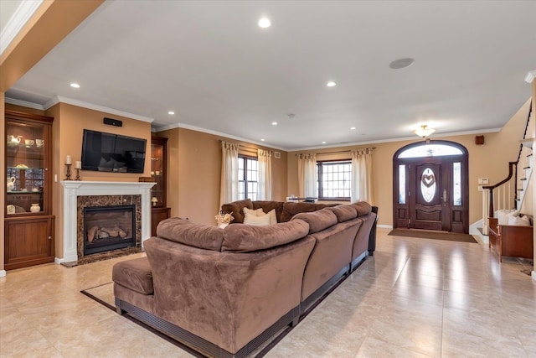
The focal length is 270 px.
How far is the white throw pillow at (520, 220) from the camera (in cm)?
425.4
